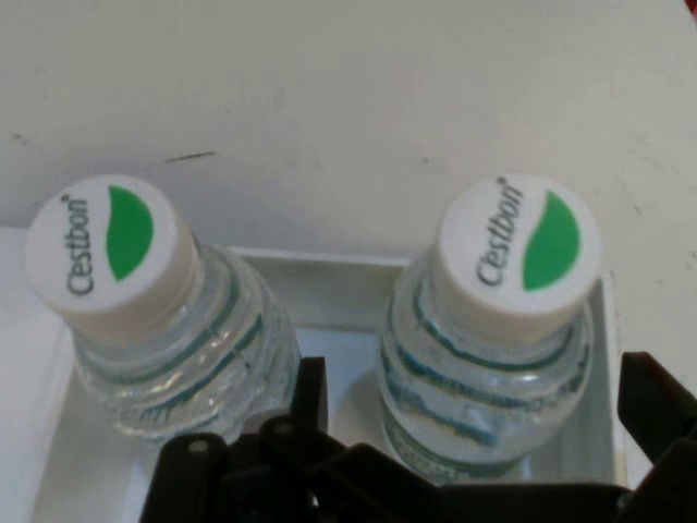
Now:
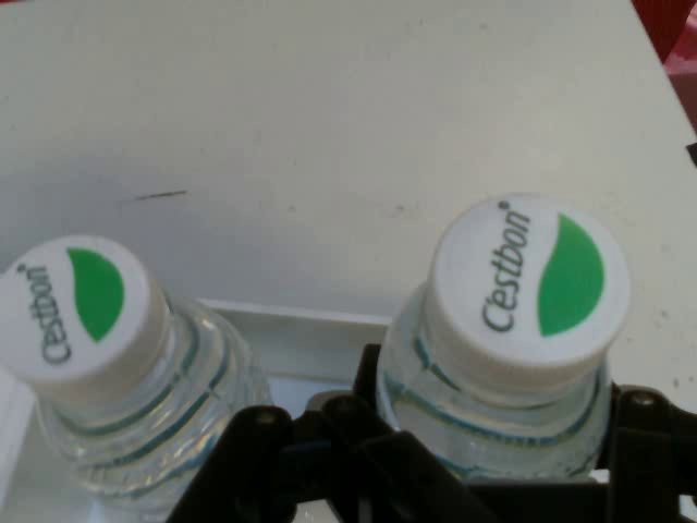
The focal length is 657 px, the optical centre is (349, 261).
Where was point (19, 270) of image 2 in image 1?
[62, 200]
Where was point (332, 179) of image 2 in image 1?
[356, 135]
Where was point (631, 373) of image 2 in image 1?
[660, 316]
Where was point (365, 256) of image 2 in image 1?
[391, 210]
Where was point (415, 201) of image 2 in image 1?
[439, 154]
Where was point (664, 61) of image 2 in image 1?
[693, 11]
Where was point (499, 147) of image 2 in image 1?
[523, 97]
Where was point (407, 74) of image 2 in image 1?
[429, 28]
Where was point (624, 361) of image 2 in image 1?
[653, 304]
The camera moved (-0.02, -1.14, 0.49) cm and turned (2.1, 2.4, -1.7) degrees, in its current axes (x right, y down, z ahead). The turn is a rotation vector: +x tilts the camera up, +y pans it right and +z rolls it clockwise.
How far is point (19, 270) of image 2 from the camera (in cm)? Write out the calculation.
Match in image 1: (62, 200)
Lens distortion: small
With the camera's turn undone = (62, 200) rotated by (-2.1, -2.4, 1.7) degrees = (31, 214)
Parallax in y = 214 − 270 = -56 px
Pixels from centre = 214 − 261 = -47 px
Depth = (focal length × move down − pixels from centre × move ahead) / parallax = (657 × (-1.14) − (-47) × 0.49) / (-56) = (-748.98 − (-23.03)) / (-56) = -725.95 / (-56) = 13.0 cm
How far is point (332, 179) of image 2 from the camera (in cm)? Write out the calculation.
Match in image 1: (356, 135)
Lens distortion: small
With the camera's turn undone = (356, 135) rotated by (-2.1, -2.4, 1.7) degrees = (332, 160)
Parallax in y = 160 − 179 = -19 px
Pixels from centre = 160 − 261 = -101 px
Depth = (focal length × move down − pixels from centre × move ahead) / parallax = (657 × (-1.14) − (-101) × 0.49) / (-19) = (-748.98 − (-49.49)) / (-19) = -699.49 / (-19) = 36.8 cm
